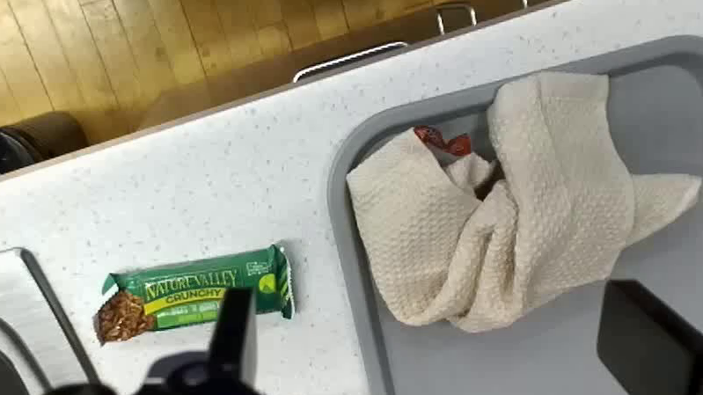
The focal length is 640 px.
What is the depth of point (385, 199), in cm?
41.3
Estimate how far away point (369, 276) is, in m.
0.458
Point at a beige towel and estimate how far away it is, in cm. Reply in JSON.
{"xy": [475, 259], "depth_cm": 41.2}
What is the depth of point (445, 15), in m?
1.238
